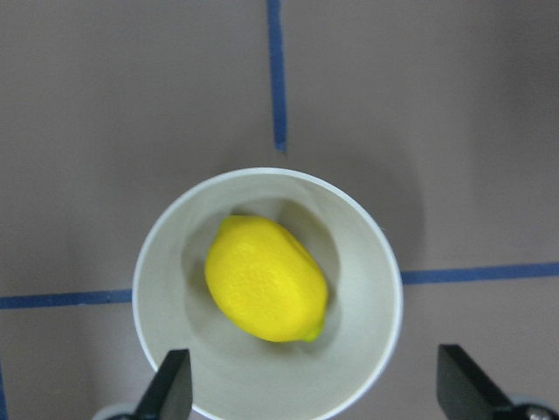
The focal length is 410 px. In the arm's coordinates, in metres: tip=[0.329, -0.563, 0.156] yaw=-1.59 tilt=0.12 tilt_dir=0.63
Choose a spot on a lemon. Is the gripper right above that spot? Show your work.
Lemon: pixel (266, 283)
Spot straight below the gripper: (312, 294)
Error right in the picture ≈ -0.029 m
Error up in the picture ≈ 0.008 m
Picture right, in the arm's axes = (cos(yaw), sin(yaw)) = (cos(-1.59), sin(-1.59)) = (-0.019, -1.000)
Picture up, in the arm's axes = (-sin(yaw), cos(yaw)) = (1.000, -0.019)
Move = error right × picture right + error up × picture up = -0.029 × (-0.019, -1.000) + 0.008 × (1.000, -0.019) = (0.009, 0.029) m
New position = tip + move = (0.329, -0.563) + (0.009, 0.029) = (0.338, -0.534) m
Length of the move = √(0.009² + 0.029²) = 0.030 m
Lined up (within 0.02 m)? 0.030 ≥ 0.02, so no
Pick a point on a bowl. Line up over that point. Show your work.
Bowl: pixel (247, 378)
Spot straight below the gripper: (312, 294)
Error right in the picture ≈ -0.046 m
Error up in the picture ≈ -0.060 m
Picture right, in the arm's axes = (cos(yaw), sin(yaw)) = (cos(-1.59), sin(-1.59)) = (-0.019, -1.000)
Picture up, in the arm's axes = (-sin(yaw), cos(yaw)) = (1.000, -0.019)
Move = error right × picture right + error up × picture up = -0.046 × (-0.019, -1.000) + (-0.060) × (1.000, -0.019) = (-0.059, 0.047) m
New position = tip + move = (0.329, -0.563) + (-0.059, 0.047) = (0.270, -0.516) m
Length of the move = √((-0.059)² + 0.047²) = 0.075 m
Lined up to begin with (within 0.02 m)? 0.075 ≥ 0.02, so no
